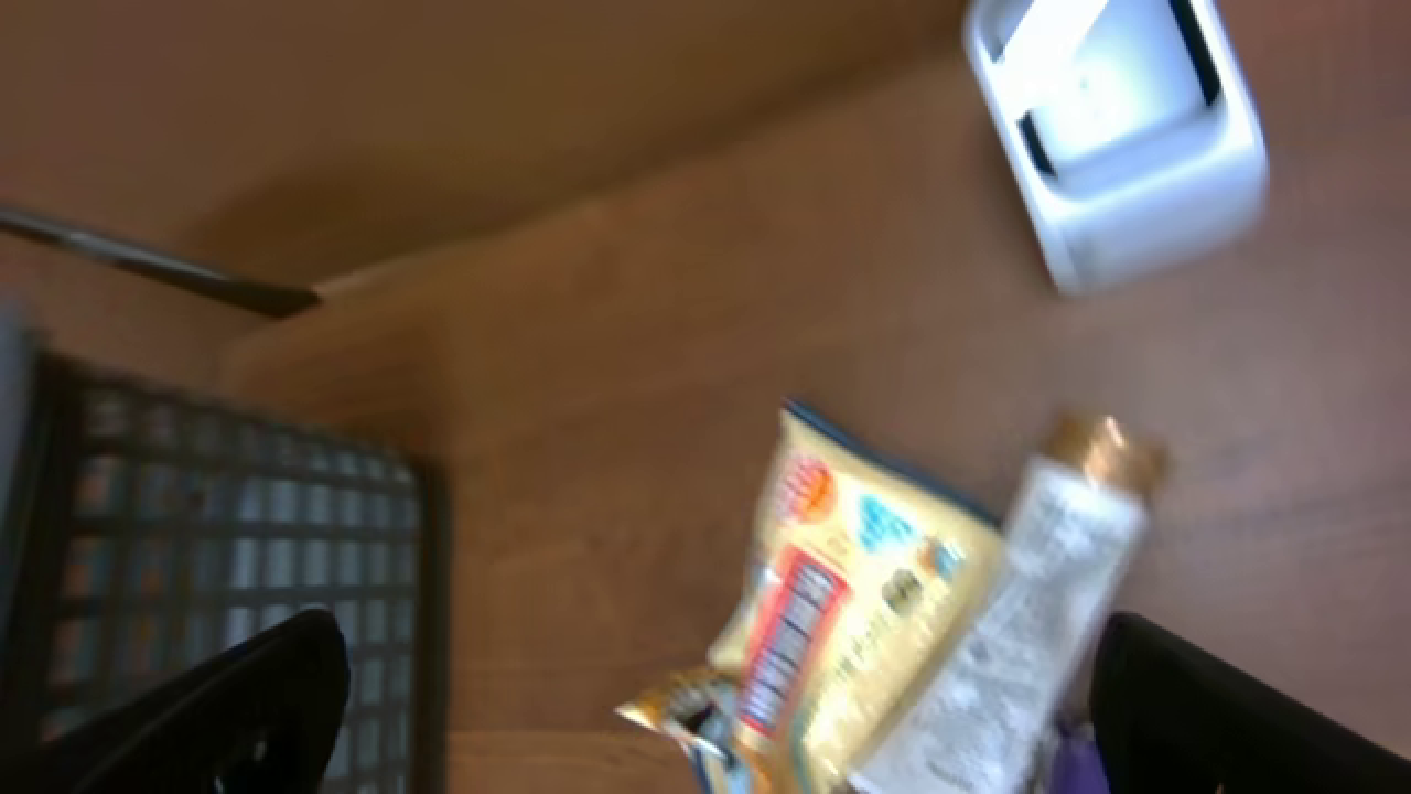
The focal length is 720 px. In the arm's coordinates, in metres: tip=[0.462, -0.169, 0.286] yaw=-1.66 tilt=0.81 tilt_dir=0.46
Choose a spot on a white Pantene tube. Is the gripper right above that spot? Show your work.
White Pantene tube: pixel (957, 748)
Going straight down, the gripper lands at: (981, 585)
Offset right in the image ≈ -0.016 m
Offset up in the image ≈ -0.072 m
Image right, in the arm's axes = (cos(yaw), sin(yaw)) = (cos(-1.66), sin(-1.66)) = (-0.089, -0.996)
Image up, in the arm's axes = (-sin(yaw), cos(yaw)) = (0.996, -0.089)
Move = offset right × image right + offset up × image up = -0.016 × (-0.089, -0.996) + (-0.072) × (0.996, -0.089) = (-0.070, 0.022) m
New position = tip + move = (0.462, -0.169) + (-0.070, 0.022) = (0.392, -0.147) m
Length of the move = √((-0.070)² + 0.022²) = 0.073 m
Lined up (within 0.02 m)? 0.073 ≥ 0.02, so no
